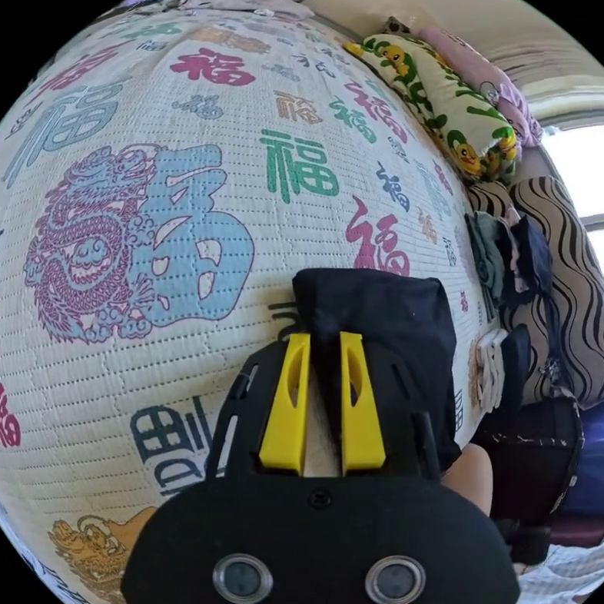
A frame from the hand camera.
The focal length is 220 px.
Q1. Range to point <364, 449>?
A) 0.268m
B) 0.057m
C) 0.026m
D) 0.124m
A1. B) 0.057m

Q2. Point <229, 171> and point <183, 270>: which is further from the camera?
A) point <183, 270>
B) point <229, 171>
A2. B) point <229, 171>

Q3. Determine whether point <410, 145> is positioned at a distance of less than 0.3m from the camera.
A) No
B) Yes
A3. A) No

